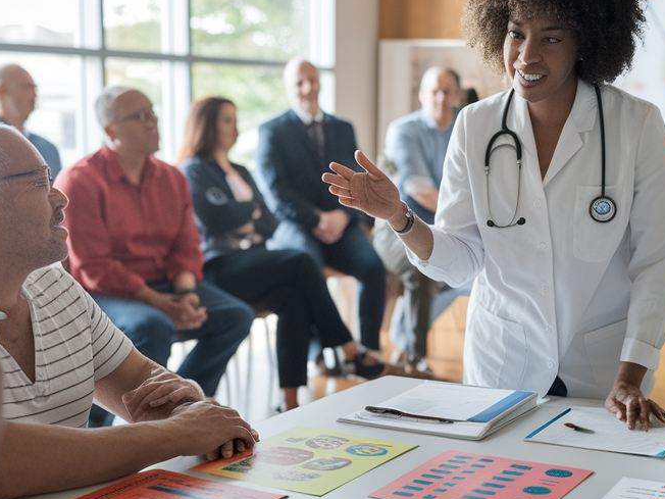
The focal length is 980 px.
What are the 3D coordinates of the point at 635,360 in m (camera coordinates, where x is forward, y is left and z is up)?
(1.92, -0.61, -0.22)

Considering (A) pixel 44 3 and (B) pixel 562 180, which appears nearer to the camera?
(B) pixel 562 180

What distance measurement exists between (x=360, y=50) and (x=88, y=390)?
19.2ft

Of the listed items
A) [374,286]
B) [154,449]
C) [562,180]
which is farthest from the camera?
[374,286]

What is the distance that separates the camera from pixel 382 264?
4966 mm

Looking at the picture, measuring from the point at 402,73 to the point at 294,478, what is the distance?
6232 millimetres

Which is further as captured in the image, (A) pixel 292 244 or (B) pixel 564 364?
(A) pixel 292 244

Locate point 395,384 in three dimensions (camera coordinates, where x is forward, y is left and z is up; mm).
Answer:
(2062, -133, -286)

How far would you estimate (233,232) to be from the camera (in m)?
4.53

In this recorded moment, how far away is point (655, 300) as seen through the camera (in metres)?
2.00

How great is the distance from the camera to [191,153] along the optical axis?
15.2 ft

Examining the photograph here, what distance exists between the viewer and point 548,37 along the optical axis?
2.12 meters

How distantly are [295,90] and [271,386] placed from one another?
5.30ft

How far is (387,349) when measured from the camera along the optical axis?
5495 mm

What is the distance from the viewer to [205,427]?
5.16 feet

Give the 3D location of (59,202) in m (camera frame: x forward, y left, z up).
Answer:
(1.87, 0.50, 0.09)

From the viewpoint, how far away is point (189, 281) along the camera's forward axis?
13.3 feet

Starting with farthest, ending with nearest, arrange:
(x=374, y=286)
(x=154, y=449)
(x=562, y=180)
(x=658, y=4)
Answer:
(x=658, y=4) → (x=374, y=286) → (x=562, y=180) → (x=154, y=449)

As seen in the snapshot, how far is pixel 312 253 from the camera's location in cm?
483

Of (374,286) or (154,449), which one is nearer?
(154,449)

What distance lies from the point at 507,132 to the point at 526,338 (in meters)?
0.47

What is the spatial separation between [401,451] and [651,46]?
552 cm

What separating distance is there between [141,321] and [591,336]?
1.93 metres
